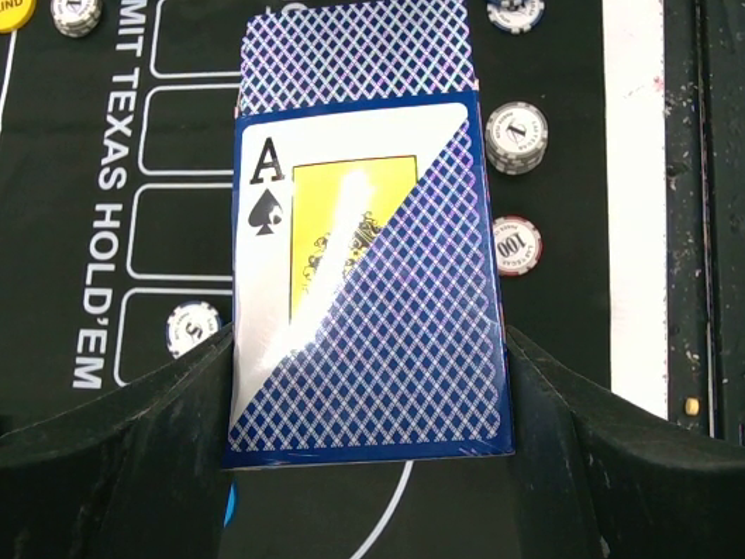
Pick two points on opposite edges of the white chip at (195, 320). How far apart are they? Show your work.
Actual size ≈ 3.8 cm
Endpoints: (166, 340), (213, 308)
Size in the image = √((213 - 166)² + (340 - 308)²) = 57 px
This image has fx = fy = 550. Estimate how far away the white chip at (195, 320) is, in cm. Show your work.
Depth = focal length × actual size / size in the image = 550 × 3.8 / 57 = 36.7 cm
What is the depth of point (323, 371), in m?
0.12
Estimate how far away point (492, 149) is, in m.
0.37
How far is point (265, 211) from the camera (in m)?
0.13
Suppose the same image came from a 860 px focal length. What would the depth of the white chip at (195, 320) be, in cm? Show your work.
Depth = focal length × actual size / size in the image = 860 × 3.8 / 57 = 57.3 cm
